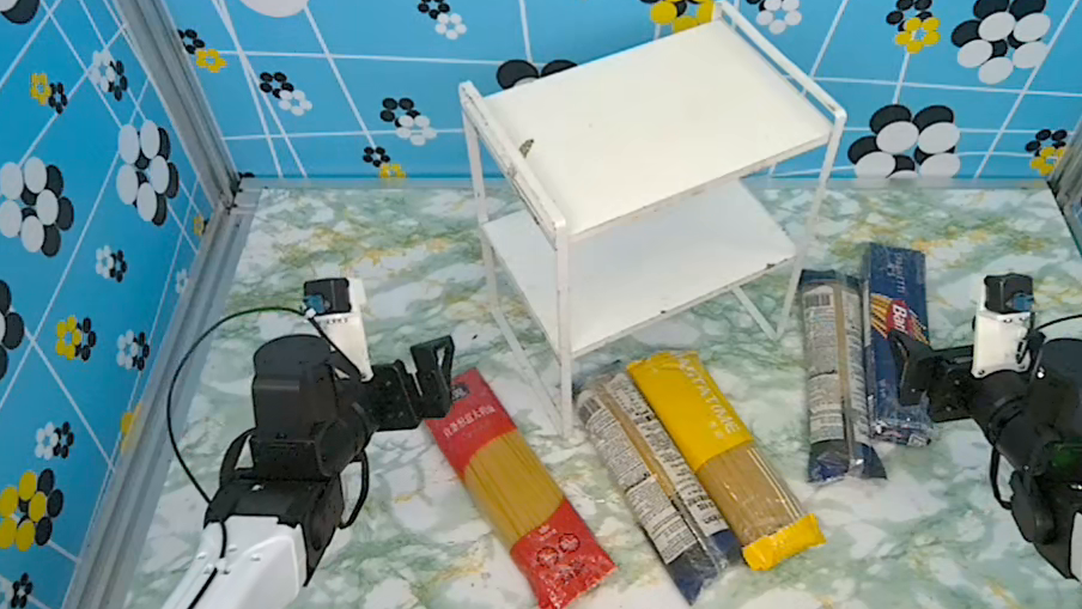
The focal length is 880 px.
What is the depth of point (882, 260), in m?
1.10
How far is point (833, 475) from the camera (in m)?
0.93
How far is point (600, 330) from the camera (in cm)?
87.4
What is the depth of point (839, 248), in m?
1.16
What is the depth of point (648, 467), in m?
0.92
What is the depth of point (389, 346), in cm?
106.3
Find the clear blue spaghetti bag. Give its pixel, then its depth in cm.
(627, 438), 94.2 cm
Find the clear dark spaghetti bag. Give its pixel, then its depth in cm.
(836, 442), 93.8 cm
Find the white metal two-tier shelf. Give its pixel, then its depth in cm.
(625, 187), 76.6 cm
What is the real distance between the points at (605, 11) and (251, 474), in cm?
66.9
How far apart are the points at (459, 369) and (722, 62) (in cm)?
46.0
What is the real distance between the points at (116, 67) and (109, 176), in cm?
12.7
